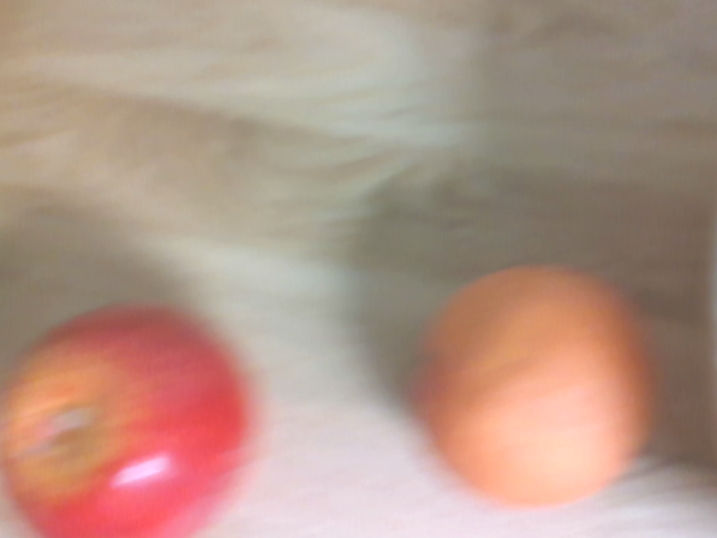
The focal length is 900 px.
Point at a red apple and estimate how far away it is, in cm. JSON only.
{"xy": [121, 429], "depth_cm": 26.1}
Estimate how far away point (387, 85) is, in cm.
35.5
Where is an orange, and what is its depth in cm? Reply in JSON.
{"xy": [537, 384], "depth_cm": 26.9}
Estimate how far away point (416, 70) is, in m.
0.36
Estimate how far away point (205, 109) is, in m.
0.35
